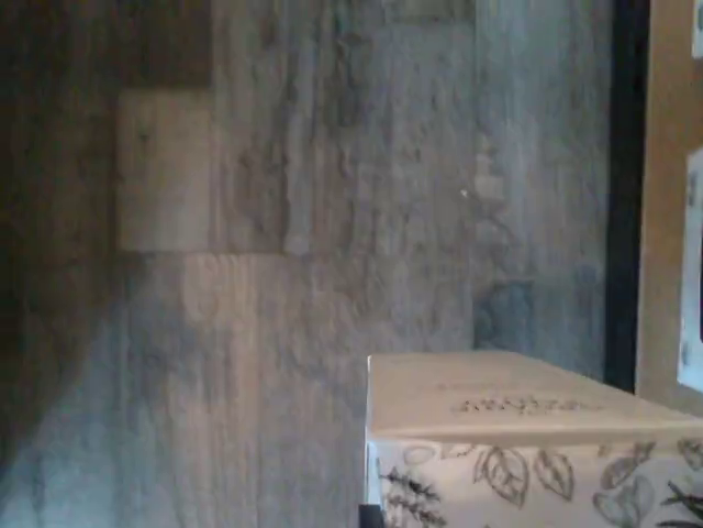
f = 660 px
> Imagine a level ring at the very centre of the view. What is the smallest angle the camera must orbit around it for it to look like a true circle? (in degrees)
5
